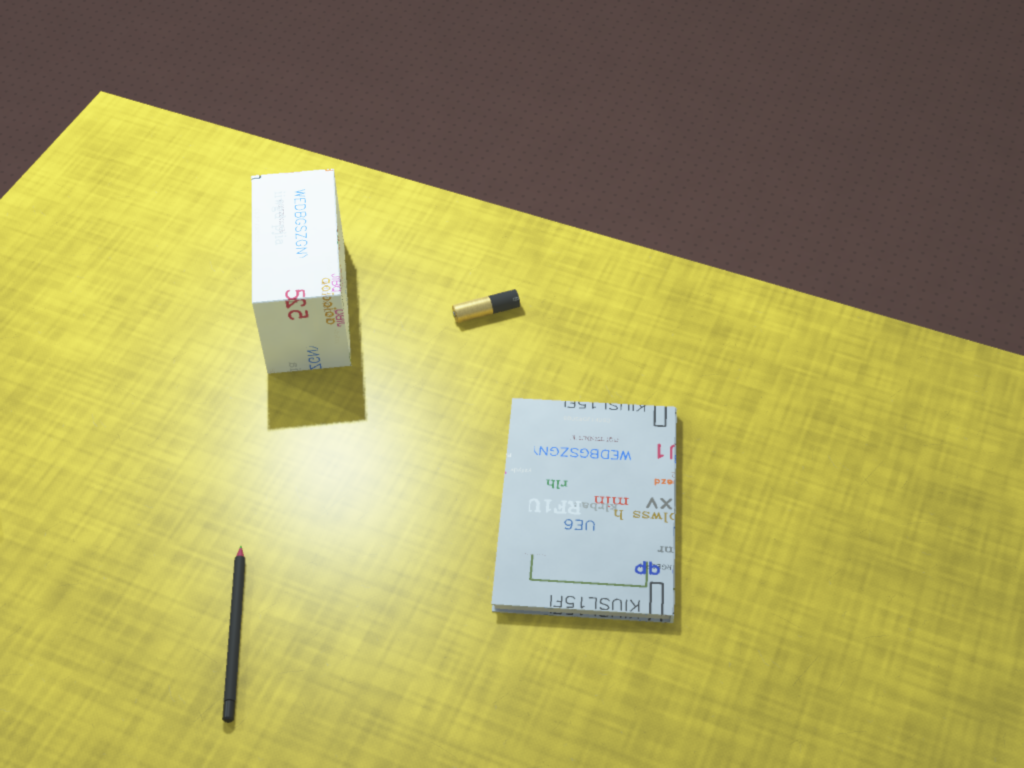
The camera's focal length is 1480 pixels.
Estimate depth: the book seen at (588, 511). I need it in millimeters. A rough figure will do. 994
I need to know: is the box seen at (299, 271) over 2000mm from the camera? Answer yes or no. no
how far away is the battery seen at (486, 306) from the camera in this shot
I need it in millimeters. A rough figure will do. 1110
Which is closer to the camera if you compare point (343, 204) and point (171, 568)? point (171, 568)
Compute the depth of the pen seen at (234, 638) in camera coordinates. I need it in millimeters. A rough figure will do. 938
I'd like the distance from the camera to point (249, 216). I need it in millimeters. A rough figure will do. 1193
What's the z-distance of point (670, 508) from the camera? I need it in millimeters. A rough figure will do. 994
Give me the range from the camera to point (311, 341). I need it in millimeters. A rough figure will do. 1065
